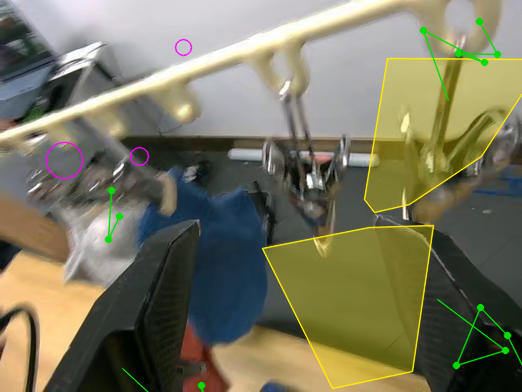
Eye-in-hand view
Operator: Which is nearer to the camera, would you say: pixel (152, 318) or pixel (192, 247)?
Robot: pixel (152, 318)
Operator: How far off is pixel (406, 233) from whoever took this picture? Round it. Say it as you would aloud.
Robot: three inches
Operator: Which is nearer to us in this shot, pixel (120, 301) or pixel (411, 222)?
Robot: pixel (120, 301)
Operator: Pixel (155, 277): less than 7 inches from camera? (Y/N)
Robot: Y
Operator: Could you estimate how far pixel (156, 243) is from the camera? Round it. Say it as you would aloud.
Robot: three inches
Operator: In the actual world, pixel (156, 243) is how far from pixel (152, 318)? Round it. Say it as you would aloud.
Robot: one inch
